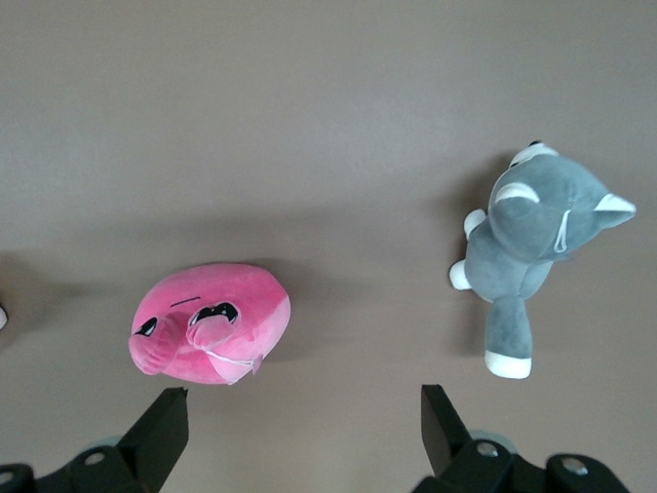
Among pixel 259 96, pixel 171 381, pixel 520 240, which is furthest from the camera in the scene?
pixel 171 381

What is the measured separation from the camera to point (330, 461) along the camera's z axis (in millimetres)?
615

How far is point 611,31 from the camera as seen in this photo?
19.56 inches

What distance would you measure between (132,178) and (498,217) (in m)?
0.46

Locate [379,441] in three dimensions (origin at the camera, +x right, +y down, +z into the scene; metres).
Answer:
(0.074, 0.297, 0.608)

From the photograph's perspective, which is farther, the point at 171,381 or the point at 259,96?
the point at 171,381

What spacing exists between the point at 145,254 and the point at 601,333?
0.66 meters

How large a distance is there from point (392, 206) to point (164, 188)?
0.31 meters

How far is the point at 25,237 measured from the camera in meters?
0.55

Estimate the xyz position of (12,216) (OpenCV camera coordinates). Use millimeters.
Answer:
(-436, -44, 539)

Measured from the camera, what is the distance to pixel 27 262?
1.809 ft

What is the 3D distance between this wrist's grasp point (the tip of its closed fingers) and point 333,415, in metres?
0.48

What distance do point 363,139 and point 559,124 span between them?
0.26m

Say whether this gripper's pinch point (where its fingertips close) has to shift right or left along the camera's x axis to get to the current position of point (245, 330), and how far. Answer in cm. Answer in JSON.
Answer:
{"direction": "left", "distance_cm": 8.1}

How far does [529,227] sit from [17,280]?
26.22 inches

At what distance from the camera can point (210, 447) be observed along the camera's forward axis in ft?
2.00

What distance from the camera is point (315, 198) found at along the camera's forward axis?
537 mm

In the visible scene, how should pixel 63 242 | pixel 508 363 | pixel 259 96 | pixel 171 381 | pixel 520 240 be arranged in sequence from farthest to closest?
pixel 171 381
pixel 63 242
pixel 259 96
pixel 508 363
pixel 520 240

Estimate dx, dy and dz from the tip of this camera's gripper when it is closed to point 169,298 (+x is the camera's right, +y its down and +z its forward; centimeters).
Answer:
(-16.5, -0.5, 26.9)

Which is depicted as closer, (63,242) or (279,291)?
(279,291)

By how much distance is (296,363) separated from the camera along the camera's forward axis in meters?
0.58

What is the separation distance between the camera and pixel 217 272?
0.47 metres

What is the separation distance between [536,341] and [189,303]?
48.3 cm

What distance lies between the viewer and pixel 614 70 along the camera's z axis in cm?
50.5

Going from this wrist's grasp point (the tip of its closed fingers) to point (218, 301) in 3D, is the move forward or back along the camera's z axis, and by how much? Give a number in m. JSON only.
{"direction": "forward", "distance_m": 0.255}

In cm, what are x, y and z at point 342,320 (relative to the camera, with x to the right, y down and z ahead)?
(1.6, 10.4, 57.1)

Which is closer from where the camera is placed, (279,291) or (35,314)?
(279,291)
